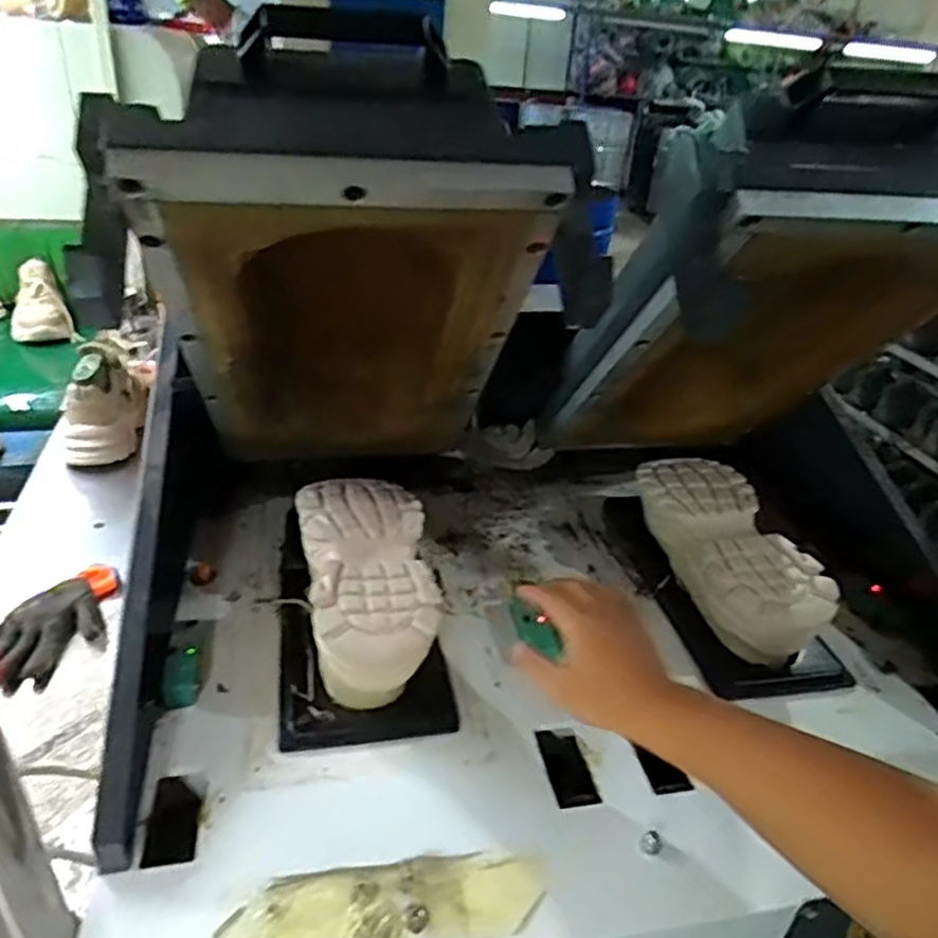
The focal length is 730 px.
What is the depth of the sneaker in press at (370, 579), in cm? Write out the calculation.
Edge pixels: (349, 478), (383, 706)
Physical span parallel to the image plane ≈ 22.0 cm
Span in pixels = √((383 − 349)² + (706 − 478)²) = 231 px
Depth = focal length × physical span / span in pixels = 730 × 22.0 / 231 = 69.5 cm
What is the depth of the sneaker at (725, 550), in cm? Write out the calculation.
Edge pixels: (641, 464), (804, 650)
Physical span parallel to the image plane ≈ 25.8 cm
Span in pixels = √((804 − 641)² + (650 − 464)²) = 247 px
Depth = focal length × physical span / span in pixels = 730 × 25.8 / 247 = 76.3 cm
